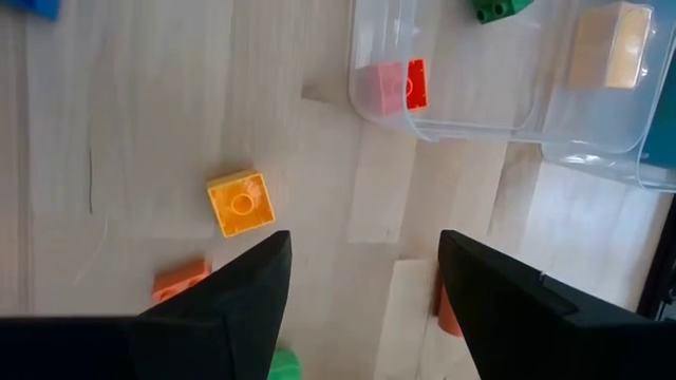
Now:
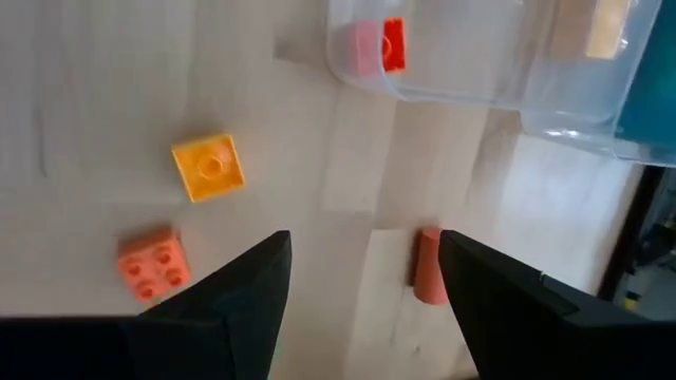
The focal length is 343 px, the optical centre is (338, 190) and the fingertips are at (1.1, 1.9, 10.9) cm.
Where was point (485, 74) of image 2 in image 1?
[504, 107]
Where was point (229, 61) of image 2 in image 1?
[260, 104]
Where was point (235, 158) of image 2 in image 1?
[265, 195]
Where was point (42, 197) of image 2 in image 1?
[89, 232]
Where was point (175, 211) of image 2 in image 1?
[209, 246]
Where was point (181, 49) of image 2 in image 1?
[216, 95]
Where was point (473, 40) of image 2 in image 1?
[492, 75]
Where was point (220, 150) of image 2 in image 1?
[251, 187]
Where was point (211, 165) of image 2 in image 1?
[243, 201]
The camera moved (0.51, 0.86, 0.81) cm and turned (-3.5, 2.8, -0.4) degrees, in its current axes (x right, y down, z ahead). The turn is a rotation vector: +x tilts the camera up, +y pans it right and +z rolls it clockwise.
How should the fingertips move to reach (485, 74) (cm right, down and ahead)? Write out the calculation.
Match in image 1: (504, 107)
Lens distortion: small
Corrected for the turn = (504, 107) rotated by (3.5, -2.8, 0.4) degrees = (487, 88)
Disparity in y = 88 - 74 = 14 px
Pixels from centre = 88 - 190 = -102 px
Depth = (focal length × move down - pixels from centre × move ahead) / disparity = (343 × 0.86 - (-102) × 0.81) / 14 = (294.98 - (-82.62)) / 14 = 377.6 / 14 = 27.0 cm
Right of the camera = (x - centre x) × depth / focal length = (485 - 338) × 27.0 / 343 = 11.6 cm
Down from the camera = (y - centre y) × depth / focal length = (74 - 190) × 27.0 / 343 = -9.1 cm
From the fingertips = (right, down, depth) - fingertips = (11.6, -9.1, 27.0) - (1.1, 1.9, 10.9) = (10.5, -11.0, 16.1) cm
Is that point where the fingertips would close? no
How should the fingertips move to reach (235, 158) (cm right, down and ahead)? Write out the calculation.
Match in image 1: (265, 195)
Lens distortion: small
Corrected for the turn = (265, 195) rotated by (3.5, -2.8, 0.4) degrees = (247, 173)
Disparity in y = 173 - 158 = 15 px
Pixels from centre = 173 - 190 = -17 px
Depth = (focal length × move down - pixels from centre × move ahead) / disparity = (343 × 0.86 - (-17) × 0.81) / 15 = (294.98 - (-13.77)) / 15 = 308.75 / 15 = 20.6 cm
Right of the camera = (x - centre x) × depth / focal length = (235 - 338) × 20.6 / 343 = -6.2 cm
Down from the camera = (y - centre y) × depth / focal length = (158 - 190) × 20.6 / 343 = -1.9 cm
From the fingertips = (right, down, depth) - fingertips = (-6.2, -1.9, 20.6) - (1.1, 1.9, 10.9) = (-7.3, -3.8, 9.7) cm
Is that point where the fingertips would close? no
